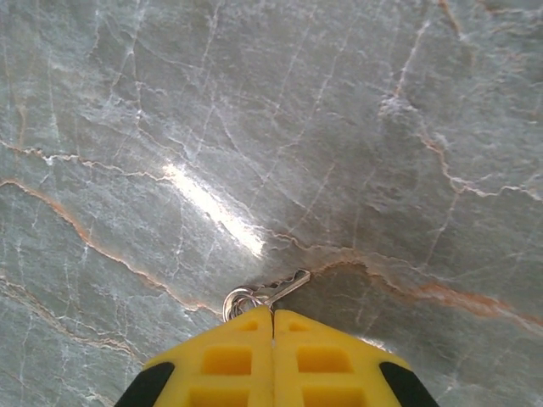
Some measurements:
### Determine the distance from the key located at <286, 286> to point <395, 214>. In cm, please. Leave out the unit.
3.8

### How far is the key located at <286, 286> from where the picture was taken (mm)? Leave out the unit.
98

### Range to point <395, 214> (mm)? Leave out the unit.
86

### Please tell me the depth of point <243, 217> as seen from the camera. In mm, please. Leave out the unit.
97

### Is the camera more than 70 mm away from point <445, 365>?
Yep.

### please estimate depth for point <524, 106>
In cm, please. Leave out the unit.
7.4

